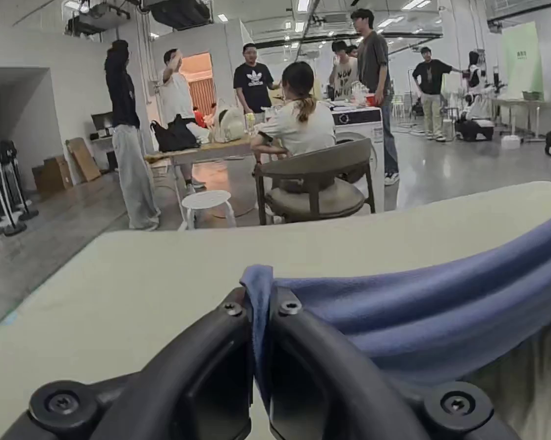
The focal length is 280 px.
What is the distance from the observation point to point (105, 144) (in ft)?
17.072

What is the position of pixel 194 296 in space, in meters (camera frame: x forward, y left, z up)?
(0.640, 0.190, -0.189)

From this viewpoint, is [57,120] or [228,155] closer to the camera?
[228,155]

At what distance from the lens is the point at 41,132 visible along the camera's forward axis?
3.914m

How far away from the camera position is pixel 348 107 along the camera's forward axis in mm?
1869

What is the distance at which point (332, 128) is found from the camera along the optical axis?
1509 mm

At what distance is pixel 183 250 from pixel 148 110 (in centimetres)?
617.1

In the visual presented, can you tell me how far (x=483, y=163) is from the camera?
290.3 cm

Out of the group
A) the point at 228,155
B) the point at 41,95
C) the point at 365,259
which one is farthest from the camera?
the point at 41,95

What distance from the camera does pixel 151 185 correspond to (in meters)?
2.293

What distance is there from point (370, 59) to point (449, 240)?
234.0cm

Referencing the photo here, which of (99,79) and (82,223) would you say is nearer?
(82,223)

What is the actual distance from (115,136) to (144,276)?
183.6cm

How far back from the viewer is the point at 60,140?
13.080 ft

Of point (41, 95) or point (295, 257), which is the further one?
point (41, 95)

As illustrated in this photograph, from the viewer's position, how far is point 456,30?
4685mm

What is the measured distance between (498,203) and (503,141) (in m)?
3.923

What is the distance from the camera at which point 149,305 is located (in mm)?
607

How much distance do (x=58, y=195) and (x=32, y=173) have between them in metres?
1.327

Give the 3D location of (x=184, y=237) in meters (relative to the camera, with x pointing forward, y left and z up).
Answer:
(0.937, 0.313, -0.068)

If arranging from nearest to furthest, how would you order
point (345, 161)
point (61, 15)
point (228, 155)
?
point (345, 161) < point (228, 155) < point (61, 15)

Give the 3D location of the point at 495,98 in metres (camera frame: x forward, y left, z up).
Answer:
(3.635, -4.001, 1.939)

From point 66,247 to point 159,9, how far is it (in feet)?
16.578
